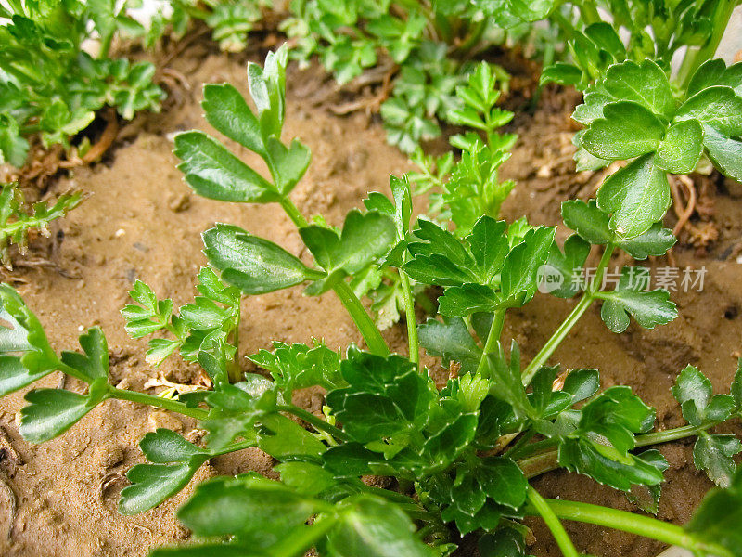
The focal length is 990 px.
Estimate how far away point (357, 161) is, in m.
0.41
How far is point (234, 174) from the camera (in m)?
0.27
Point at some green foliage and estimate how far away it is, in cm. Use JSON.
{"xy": [479, 265], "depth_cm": 29.5}
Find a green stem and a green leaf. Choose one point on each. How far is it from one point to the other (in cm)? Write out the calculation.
Green stem: at (551, 452), depth ≈ 31.2 cm
Green leaf: at (247, 502), depth ≈ 24.1 cm
Gap across the image ≈ 8.7 cm
Depth gap = 31.2 − 24.1 = 7.1 cm
Total distance = √(gap across the image² + depth gap²) = √(8.7² + 7.1²) = 11.2 cm
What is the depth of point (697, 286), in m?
0.36
